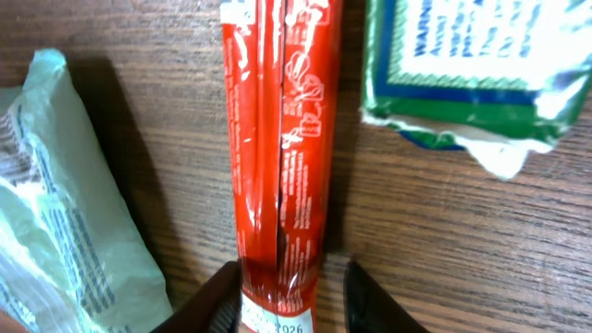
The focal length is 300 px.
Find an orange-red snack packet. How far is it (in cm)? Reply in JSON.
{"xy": [282, 33], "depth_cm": 6.1}
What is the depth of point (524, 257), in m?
0.074
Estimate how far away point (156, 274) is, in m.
0.118
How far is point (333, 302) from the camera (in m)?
0.102
